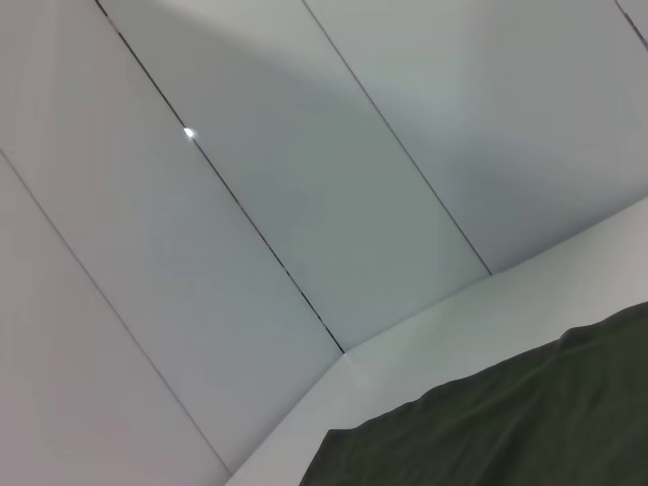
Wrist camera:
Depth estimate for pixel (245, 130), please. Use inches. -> Approx. 51.4 inches
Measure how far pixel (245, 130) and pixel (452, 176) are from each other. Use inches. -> Approx. 18.2 inches
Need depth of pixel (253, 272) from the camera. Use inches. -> Approx. 51.7 inches
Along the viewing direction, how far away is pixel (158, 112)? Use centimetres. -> Approx. 134.7 centimetres
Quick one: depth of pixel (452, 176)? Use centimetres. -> Approx. 111.0 centimetres
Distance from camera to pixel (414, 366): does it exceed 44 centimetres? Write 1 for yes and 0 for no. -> 1
